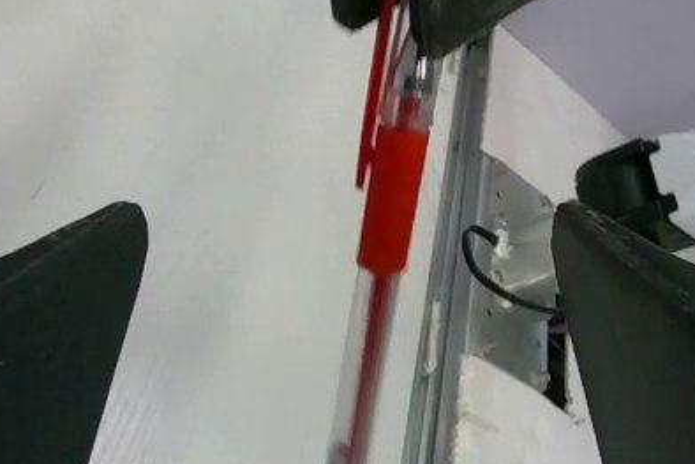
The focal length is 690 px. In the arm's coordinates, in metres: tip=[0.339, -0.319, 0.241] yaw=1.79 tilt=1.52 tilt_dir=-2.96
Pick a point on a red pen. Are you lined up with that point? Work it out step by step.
Red pen: pixel (390, 196)
Going straight down, the gripper lands at: (14, 428)
Offset right in the image ≈ -0.006 m (measured in the arm's xy plane; from this camera angle, the point appears right of the landing spot)
Offset up in the image ≈ -0.007 m (measured in the arm's xy plane; from this camera angle, the point appears above the landing spot)
Image right, in the arm's axes = (cos(yaw), sin(yaw)) = (cos(1.79), sin(1.79)) = (-0.217, 0.976)
Image up, in the arm's axes = (-sin(yaw), cos(yaw)) = (-0.976, -0.217)
Move = offset right × image right + offset up × image up = -0.006 × (-0.217, 0.976) + (-0.007) × (-0.976, -0.217) = (0.008, -0.004) m
Goal = tip + move = (0.339, -0.319) + (0.008, -0.004) = (0.347, -0.323) m
Distance to move = √(0.008² + (-0.004)²) = 0.009 m
Lined up (within 0.02 m)? 0.009 < 0.02, so yes
